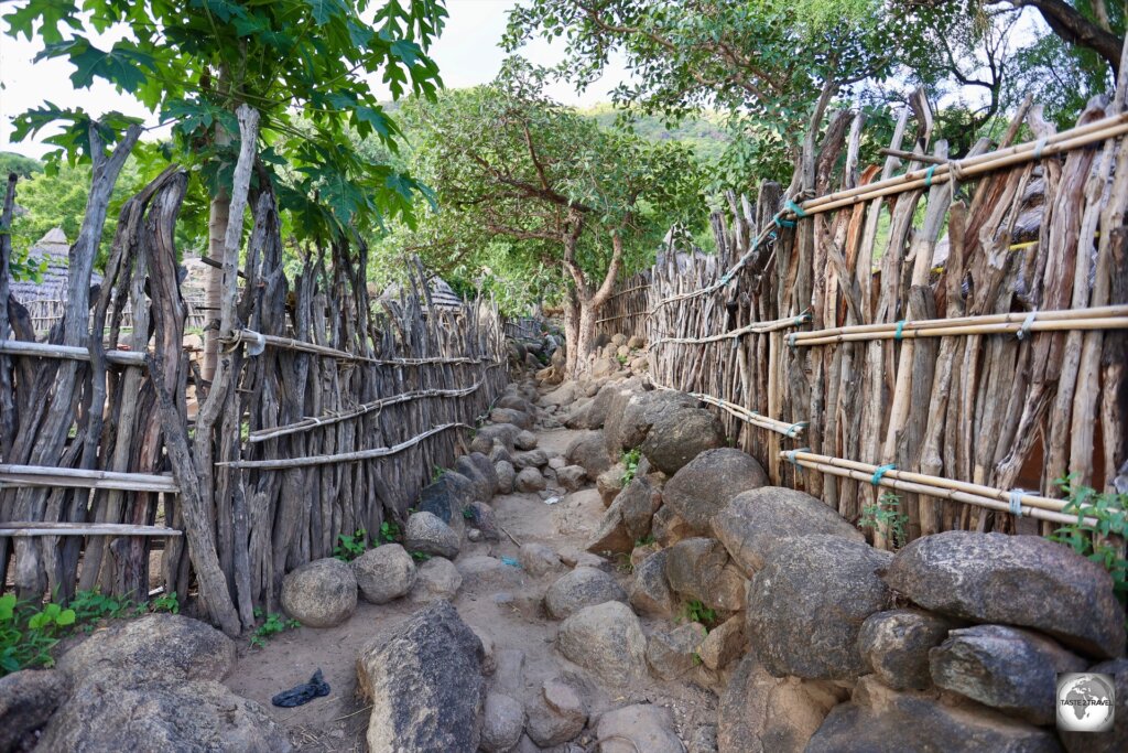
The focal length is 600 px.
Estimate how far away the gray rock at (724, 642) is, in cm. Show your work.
Opposite edges: (698, 657), (744, 623)
Physical size ≈ 29.1 cm
Size in pixels = √((744 − 698)² + (657 − 623)²) = 57 px
Depth = focal length × physical size / size in pixels = 600 × 29.1 / 57 = 306.3 cm
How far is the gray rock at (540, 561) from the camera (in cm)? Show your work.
Opposite edges: (518, 559), (561, 560)
Physical size ≈ 32.5 cm
Size in pixels = √((561 − 518)² + (560 − 559)²) = 43 px
Depth = focal length × physical size / size in pixels = 600 × 32.5 / 43 = 453.5 cm
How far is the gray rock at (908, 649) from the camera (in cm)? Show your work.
Opposite edges: (857, 637), (946, 637)
Physical size ≈ 28.9 cm
Size in pixels = 946 − 857 = 89 px
Depth = focal length × physical size / size in pixels = 600 × 28.9 / 89 = 194.8 cm
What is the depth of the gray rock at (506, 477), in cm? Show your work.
Opposite edges: (503, 459), (507, 494)
Physical size ≈ 36.6 cm
Size in pixels = √((507 − 503)² + (494 − 459)²) = 35 px
Depth = focal length × physical size / size in pixels = 600 × 36.6 / 35 = 627.4 cm
